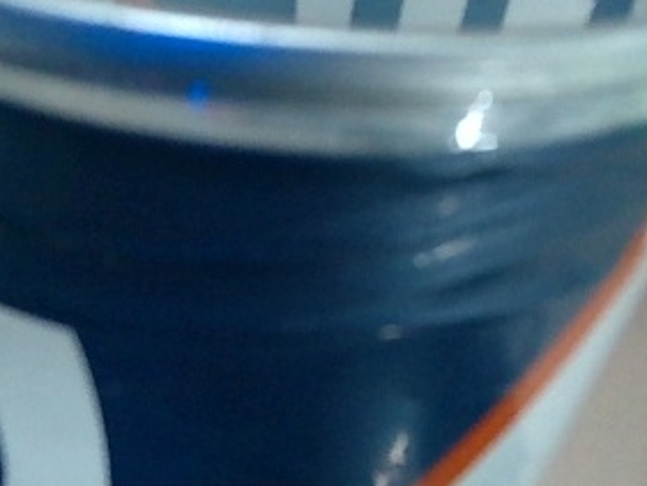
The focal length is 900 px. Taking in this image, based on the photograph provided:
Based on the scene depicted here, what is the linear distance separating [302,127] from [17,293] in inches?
1.48

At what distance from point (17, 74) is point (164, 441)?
0.043m

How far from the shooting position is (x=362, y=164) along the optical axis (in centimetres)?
10.8

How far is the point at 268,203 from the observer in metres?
0.102

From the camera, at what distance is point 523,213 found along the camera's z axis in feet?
0.435

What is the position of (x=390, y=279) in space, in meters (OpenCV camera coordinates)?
(0.008, 0.005, 0.119)

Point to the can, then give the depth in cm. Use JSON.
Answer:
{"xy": [254, 224], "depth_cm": 10.2}

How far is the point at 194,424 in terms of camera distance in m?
0.091

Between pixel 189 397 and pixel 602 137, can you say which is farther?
pixel 602 137

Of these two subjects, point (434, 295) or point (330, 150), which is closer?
point (330, 150)

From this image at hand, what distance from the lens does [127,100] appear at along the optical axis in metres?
0.095

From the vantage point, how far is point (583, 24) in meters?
0.135

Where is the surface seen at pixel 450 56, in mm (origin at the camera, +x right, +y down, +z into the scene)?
(16, -24, 117)

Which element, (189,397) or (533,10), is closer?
(189,397)

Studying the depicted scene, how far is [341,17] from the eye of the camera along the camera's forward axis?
0.146 m

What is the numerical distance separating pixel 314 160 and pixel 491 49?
35 mm

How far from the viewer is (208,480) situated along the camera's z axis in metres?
0.090

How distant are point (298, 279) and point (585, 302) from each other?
6.2cm
